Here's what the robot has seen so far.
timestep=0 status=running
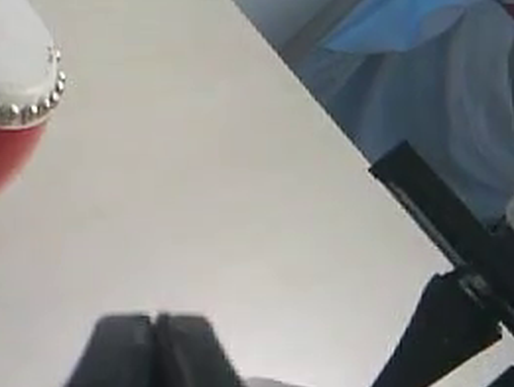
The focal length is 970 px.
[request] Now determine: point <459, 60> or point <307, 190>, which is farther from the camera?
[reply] point <459, 60>
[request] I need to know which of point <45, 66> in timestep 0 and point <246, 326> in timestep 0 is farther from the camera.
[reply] point <246, 326> in timestep 0
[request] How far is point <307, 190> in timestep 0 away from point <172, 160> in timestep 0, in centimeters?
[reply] 18.4
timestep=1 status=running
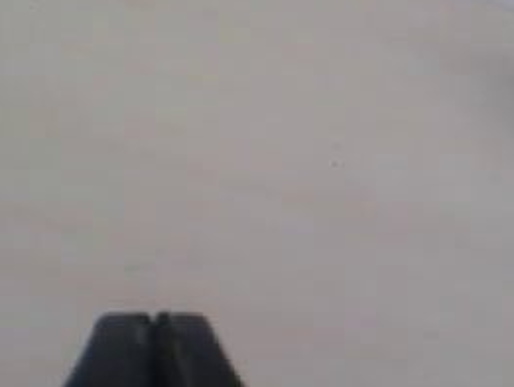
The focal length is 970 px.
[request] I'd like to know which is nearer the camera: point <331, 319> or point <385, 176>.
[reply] point <331, 319>
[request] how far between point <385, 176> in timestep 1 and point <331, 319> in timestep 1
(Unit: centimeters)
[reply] 11.2
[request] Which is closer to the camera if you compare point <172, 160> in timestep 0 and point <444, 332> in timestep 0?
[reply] point <444, 332> in timestep 0
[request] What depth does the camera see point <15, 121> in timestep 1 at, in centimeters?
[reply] 42.8
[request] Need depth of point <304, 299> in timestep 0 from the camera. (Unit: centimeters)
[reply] 72.3
